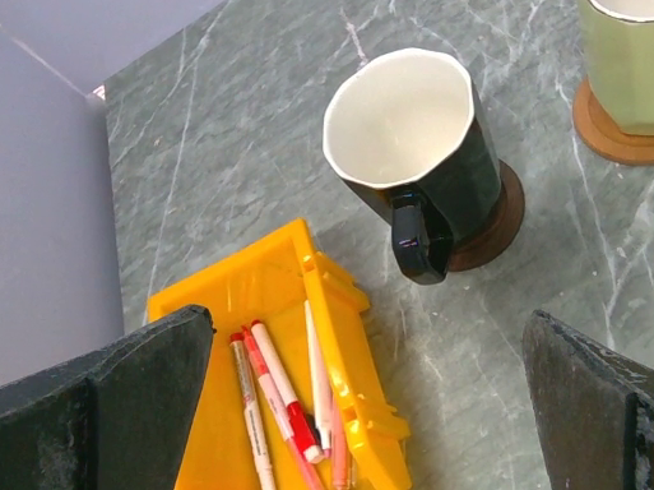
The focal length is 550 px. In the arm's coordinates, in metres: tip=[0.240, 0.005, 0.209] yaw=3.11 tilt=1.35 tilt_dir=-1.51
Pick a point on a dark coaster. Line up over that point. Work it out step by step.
Dark coaster: at (476, 253)
Where the gripper would land: (509, 422)
Gap right in the picture: about -0.010 m
Gap up in the picture: about 0.103 m
Picture right, in the arm's axes = (cos(yaw), sin(yaw)) = (cos(3.11), sin(3.11)) = (-1.000, 0.032)
Picture up, in the arm's axes = (-sin(yaw), cos(yaw)) = (-0.032, -1.000)
Move = gap right * picture right + gap up * picture up = -0.010 * (-1.000, 0.032) + 0.103 * (-0.032, -1.000) = (0.007, -0.103) m
Goal = tip + move = (0.240, 0.005) + (0.007, -0.103) = (0.247, -0.098) m
Distance to move = sqrt(0.007^2 + (-0.103)^2) = 0.103 m
Already lined up (within 0.02 m)? 0.103 >= 0.02, so no
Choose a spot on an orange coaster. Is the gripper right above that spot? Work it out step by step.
Orange coaster: at (625, 148)
Where the gripper would land: (509, 422)
Gap right in the picture: about 0.089 m
Gap up in the picture: about 0.160 m
Picture right, in the arm's axes = (cos(yaw), sin(yaw)) = (cos(3.11), sin(3.11)) = (-1.000, 0.032)
Picture up, in the arm's axes = (-sin(yaw), cos(yaw)) = (-0.032, -1.000)
Move = gap right * picture right + gap up * picture up = 0.089 * (-1.000, 0.032) + 0.160 * (-0.032, -1.000) = (-0.094, -0.157) m
Goal = tip + move = (0.240, 0.005) + (-0.094, -0.157) = (0.146, -0.152) m
Distance to move = sqrt((-0.094)^2 + (-0.157)^2) = 0.183 m
Lined up (within 0.02 m)? 0.183 >= 0.02, so no
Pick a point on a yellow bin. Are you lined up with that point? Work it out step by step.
Yellow bin: at (258, 285)
Where the gripper would land: (509, 422)
Gap right in the picture: about -0.148 m
Gap up in the picture: about 0.086 m
Picture right, in the arm's axes = (cos(yaw), sin(yaw)) = (cos(3.11), sin(3.11)) = (-1.000, 0.032)
Picture up, in the arm's axes = (-sin(yaw), cos(yaw)) = (-0.032, -1.000)
Move = gap right * picture right + gap up * picture up = -0.148 * (-1.000, 0.032) + 0.086 * (-0.032, -1.000) = (0.145, -0.091) m
Goal = tip + move = (0.240, 0.005) + (0.145, -0.091) = (0.385, -0.086) m
Distance to move = sqrt(0.145^2 + (-0.091)^2) = 0.171 m
Lined up (within 0.02 m)? 0.171 >= 0.02, so no
